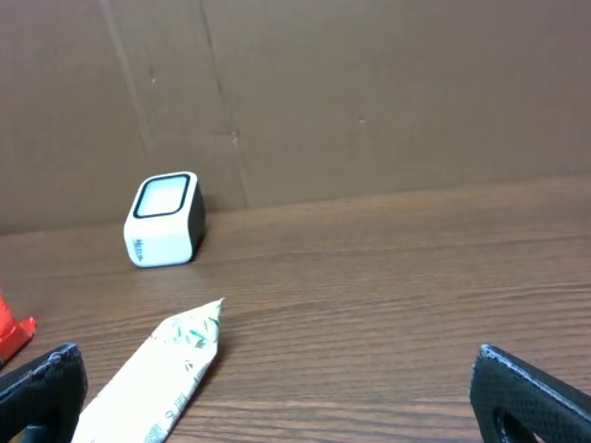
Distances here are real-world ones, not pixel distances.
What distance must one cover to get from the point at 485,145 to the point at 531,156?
0.064 metres

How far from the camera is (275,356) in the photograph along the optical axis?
34.9 centimetres

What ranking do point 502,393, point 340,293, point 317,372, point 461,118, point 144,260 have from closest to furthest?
point 502,393 → point 317,372 → point 340,293 → point 144,260 → point 461,118

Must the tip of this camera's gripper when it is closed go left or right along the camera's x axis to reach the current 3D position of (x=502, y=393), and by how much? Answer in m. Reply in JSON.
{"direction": "right", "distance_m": 0.048}

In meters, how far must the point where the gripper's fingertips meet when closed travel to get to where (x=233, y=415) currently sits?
0.239

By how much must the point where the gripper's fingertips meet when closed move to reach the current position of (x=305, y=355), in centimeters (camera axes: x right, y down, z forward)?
(1.4, 8.1, 25.1)

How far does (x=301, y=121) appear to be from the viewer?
1.913ft

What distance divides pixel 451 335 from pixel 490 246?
0.499 feet

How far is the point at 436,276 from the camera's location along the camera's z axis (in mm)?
415

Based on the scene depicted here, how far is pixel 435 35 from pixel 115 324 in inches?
20.44

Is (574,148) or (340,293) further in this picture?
(574,148)

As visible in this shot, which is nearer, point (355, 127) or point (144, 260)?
point (144, 260)

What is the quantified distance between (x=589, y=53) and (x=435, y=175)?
22.8 centimetres

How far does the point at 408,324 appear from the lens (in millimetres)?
359

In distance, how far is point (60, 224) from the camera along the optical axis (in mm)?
717

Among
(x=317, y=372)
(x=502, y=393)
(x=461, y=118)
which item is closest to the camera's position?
(x=502, y=393)

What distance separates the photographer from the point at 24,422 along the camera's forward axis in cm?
7.1

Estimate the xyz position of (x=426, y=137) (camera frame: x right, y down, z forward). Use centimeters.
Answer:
(18.5, -12.0, 57.3)

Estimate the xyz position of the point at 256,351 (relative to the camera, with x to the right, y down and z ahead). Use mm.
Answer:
(-35, 116, 357)

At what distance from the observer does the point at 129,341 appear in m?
0.396

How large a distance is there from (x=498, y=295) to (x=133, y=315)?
0.371 metres

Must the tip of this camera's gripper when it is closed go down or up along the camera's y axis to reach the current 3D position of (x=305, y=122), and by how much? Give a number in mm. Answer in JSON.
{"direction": "up", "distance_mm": 179}

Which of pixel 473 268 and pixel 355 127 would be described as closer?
pixel 473 268

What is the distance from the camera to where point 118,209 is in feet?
2.256

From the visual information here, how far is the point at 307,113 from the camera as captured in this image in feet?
1.895

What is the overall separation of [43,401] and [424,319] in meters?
0.334

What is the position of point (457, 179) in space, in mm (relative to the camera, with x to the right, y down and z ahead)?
(237, -62, 596)
